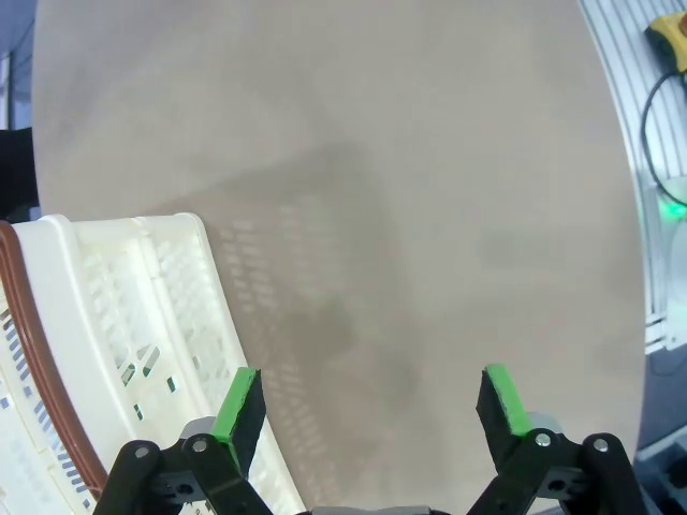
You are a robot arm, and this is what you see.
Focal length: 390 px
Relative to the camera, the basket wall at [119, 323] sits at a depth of 0.192 m.
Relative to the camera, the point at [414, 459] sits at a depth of 0.333 m.
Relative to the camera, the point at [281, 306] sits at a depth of 0.326 m.
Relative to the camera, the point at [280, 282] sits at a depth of 0.324 m.
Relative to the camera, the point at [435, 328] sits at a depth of 0.315 m.
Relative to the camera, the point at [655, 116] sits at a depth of 0.381 m.
